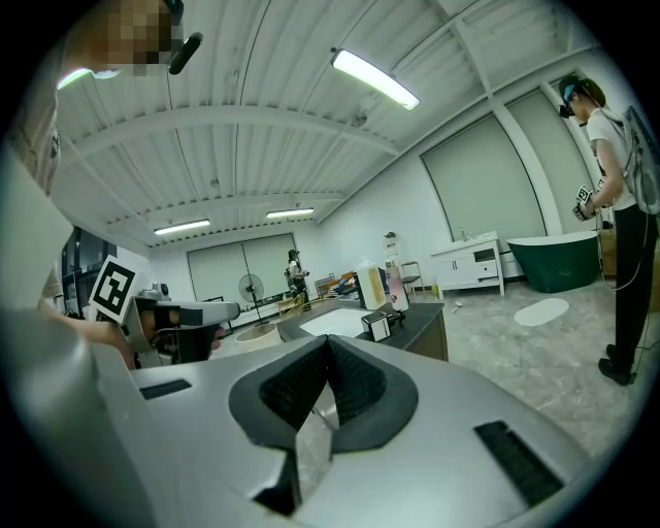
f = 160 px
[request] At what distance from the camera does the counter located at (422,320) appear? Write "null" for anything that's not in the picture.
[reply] Close to 0.47 meters.
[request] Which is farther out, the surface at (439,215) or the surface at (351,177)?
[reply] the surface at (351,177)
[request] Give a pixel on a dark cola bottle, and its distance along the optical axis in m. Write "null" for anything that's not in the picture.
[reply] null
